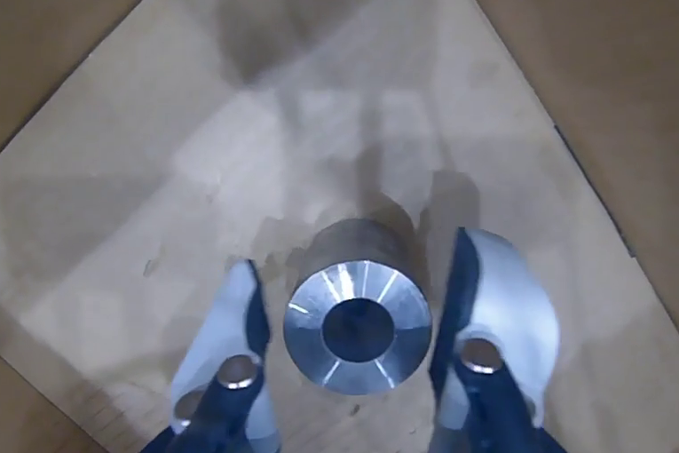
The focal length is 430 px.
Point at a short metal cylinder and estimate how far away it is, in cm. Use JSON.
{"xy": [359, 314], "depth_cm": 11.6}
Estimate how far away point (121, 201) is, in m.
0.152
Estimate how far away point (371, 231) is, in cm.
13.8
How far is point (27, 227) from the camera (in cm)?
15.4
